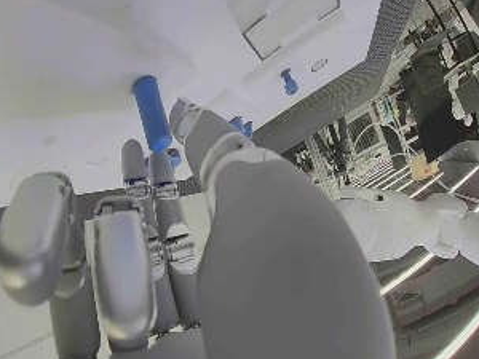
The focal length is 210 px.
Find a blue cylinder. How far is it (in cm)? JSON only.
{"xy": [146, 88], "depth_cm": 12.3}
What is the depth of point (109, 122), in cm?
14.9
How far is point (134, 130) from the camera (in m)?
0.18
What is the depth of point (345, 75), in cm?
29.1
